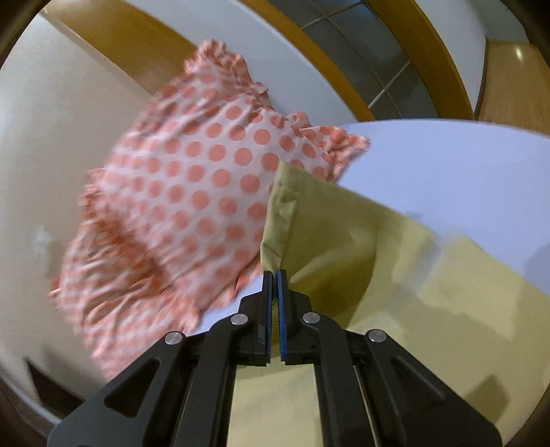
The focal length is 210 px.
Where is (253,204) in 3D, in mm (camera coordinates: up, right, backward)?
(30, -32, -315)

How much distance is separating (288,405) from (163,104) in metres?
0.478

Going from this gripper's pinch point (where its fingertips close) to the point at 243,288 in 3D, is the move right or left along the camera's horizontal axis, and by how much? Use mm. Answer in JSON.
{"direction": "left", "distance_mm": 49}

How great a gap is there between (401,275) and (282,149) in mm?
252

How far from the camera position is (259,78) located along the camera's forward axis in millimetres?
442

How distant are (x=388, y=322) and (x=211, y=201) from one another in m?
0.274

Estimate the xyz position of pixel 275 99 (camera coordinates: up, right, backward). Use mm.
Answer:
(314, 3, -470)

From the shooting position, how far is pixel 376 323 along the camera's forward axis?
5.53 inches

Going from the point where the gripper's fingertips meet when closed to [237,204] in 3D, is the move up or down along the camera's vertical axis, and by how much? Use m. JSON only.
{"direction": "up", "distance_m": 0.066}

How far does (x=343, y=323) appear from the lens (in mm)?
163

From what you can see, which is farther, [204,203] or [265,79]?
[265,79]

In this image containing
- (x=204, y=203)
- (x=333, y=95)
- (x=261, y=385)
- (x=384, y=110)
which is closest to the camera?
(x=261, y=385)

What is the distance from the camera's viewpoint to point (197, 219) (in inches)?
12.24

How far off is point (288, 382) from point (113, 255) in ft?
1.627

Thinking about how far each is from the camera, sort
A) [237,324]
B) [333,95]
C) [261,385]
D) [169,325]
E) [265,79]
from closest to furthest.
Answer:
[237,324] < [261,385] < [169,325] < [265,79] < [333,95]

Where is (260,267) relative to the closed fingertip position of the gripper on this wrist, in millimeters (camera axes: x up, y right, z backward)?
(-31, -23, -196)

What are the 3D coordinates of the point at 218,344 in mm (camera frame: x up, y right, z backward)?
(-41, -19, -63)

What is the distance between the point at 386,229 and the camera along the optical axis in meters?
0.169

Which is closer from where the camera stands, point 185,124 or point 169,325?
point 185,124

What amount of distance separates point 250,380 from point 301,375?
69 millimetres

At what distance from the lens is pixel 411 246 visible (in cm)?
15.5

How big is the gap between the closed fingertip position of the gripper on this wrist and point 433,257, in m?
0.128

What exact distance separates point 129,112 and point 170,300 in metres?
0.474

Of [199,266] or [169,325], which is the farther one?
[169,325]

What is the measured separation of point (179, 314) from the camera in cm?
40.1

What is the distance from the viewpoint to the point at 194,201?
1.010ft

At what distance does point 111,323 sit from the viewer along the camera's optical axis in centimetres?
38.5
